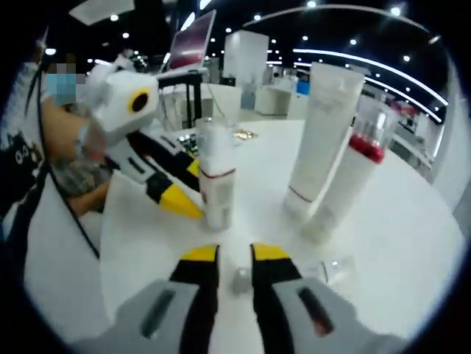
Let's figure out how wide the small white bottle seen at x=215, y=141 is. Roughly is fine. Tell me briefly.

The small white bottle seen at x=215, y=141 is approximately 3 cm in width.

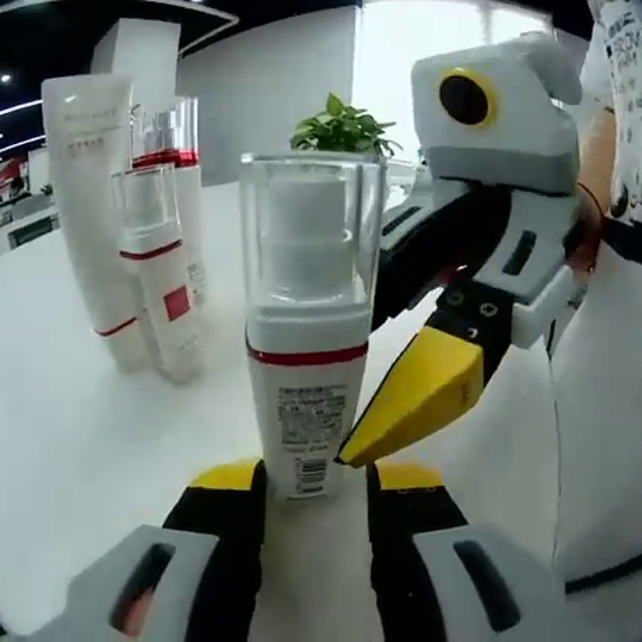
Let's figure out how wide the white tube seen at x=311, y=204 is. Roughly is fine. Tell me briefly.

The white tube seen at x=311, y=204 is approximately 3 cm in width.

